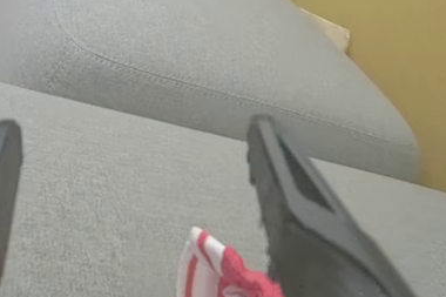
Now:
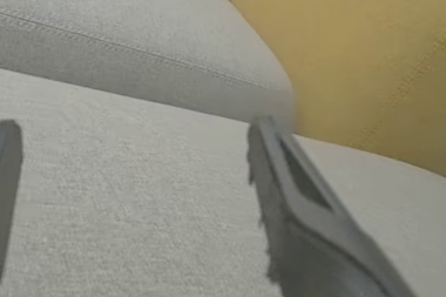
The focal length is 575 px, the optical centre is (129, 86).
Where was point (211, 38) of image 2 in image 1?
[334, 94]
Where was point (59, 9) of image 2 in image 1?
[196, 69]
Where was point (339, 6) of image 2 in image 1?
out of view
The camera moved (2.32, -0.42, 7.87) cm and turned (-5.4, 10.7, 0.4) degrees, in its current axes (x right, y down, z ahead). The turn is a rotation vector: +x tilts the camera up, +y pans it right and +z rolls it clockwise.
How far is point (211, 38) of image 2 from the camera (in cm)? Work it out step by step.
Same point in image 1: (334, 94)
Lens distortion: small
Without the rotation = (334, 94) rotated by (5.4, -10.7, -0.4) degrees = (220, 39)
Shift in x = 220 - 211 = 9 px, too small to triangulate
Depth: about 70.1 cm
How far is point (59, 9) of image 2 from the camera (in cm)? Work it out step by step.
Same point in image 1: (196, 69)
Lens distortion: small
Without the rotation = (196, 69) rotated by (5.4, -10.7, -0.4) degrees = (88, 14)
Shift in x = 88 - 59 = 29 px
Pixels from centre = 88 - 129 = -41 px
Depth = (focal length * move right - pixels from centre * move ahead) / shift = (575 * 2.32 - (-41) * 7.87) / 29 = (1334 - (-322.67)) / 29 = 1656.67 / 29 = 57.1 cm
